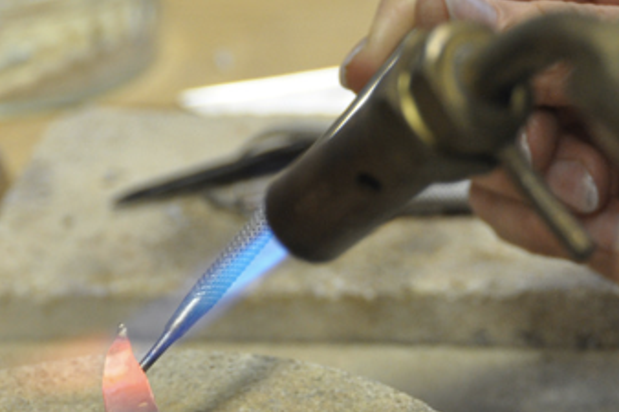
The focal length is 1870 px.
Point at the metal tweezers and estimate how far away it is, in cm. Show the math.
Location: (231, 167)
Edge pixels: (116, 204), (321, 132)
Apparent size = √((321 − 116)² + (204 − 132)²) = 217 px
Real size ≈ 6.7 cm
Depth = focal length × real size ÷ apparent size = 1870 × 6.7 ÷ 217 = 57.7 cm
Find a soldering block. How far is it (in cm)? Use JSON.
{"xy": [297, 301], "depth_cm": 53.1}
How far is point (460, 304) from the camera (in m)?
0.526
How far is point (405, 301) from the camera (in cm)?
52.7
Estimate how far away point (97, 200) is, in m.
0.593
